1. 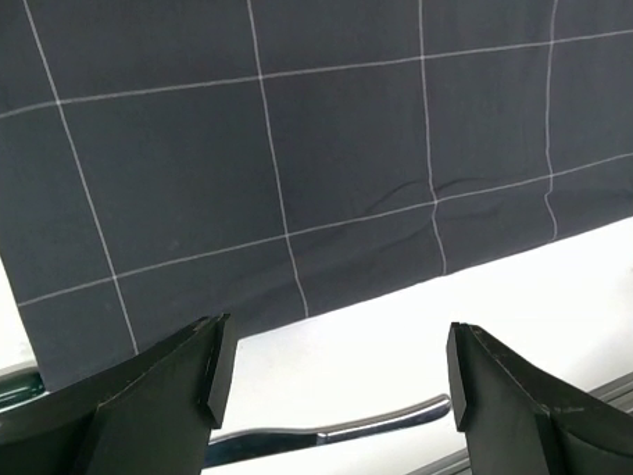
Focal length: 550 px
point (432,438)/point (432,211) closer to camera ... Point (432,211).
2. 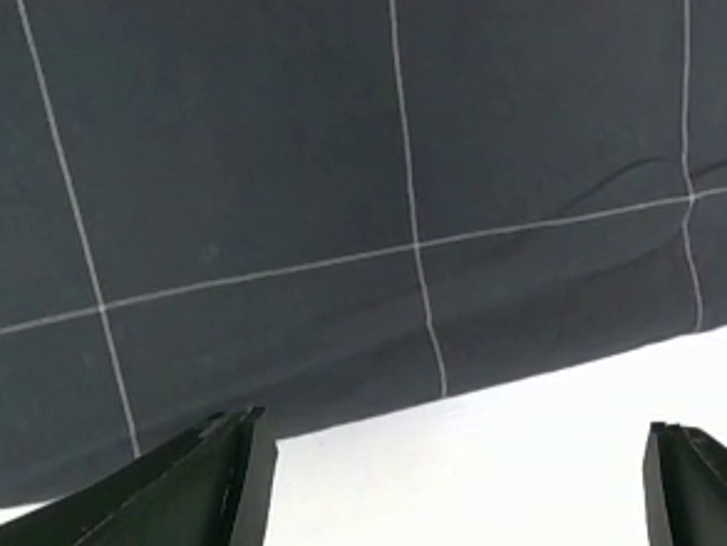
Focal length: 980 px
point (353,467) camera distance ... 0.343 metres.
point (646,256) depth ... 0.334 metres.
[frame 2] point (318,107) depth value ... 0.288 metres.
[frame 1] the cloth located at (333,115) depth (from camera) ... 0.310 metres.
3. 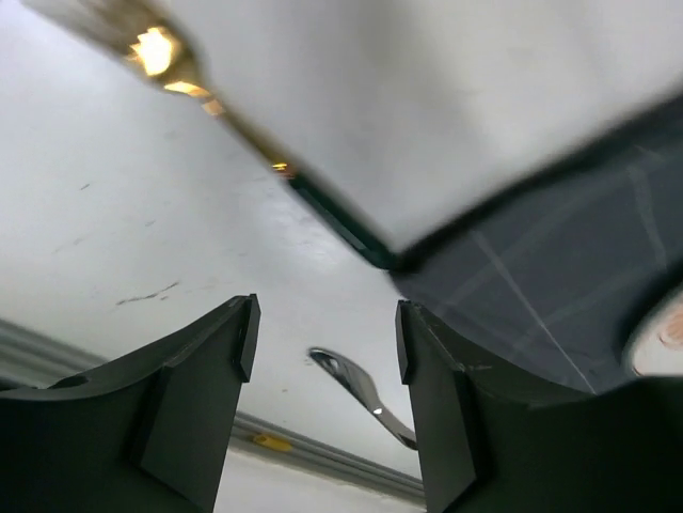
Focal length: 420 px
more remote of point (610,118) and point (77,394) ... Point (610,118).
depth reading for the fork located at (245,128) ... 0.185 metres.
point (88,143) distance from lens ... 0.180 metres.
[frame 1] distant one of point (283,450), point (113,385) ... Point (283,450).
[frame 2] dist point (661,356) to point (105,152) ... 0.212 metres.
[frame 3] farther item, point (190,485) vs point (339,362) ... Point (339,362).
